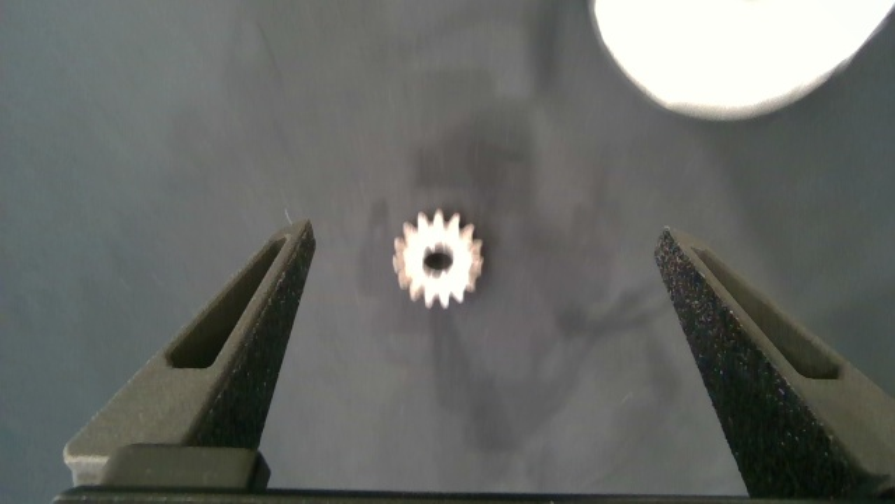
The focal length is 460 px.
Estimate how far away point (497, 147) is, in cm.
23.7
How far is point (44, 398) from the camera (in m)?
0.267
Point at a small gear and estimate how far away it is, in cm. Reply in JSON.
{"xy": [437, 261], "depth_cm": 23.2}
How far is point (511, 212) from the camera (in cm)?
24.4
